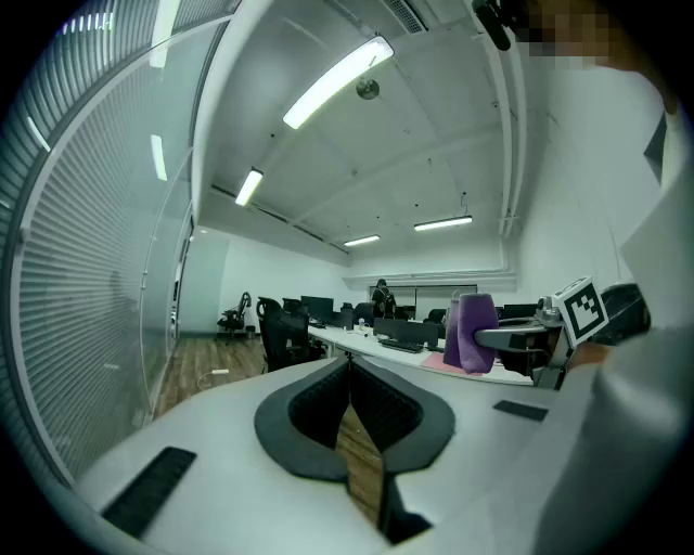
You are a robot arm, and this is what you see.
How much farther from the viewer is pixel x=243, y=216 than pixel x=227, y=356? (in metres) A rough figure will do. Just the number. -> 1.4
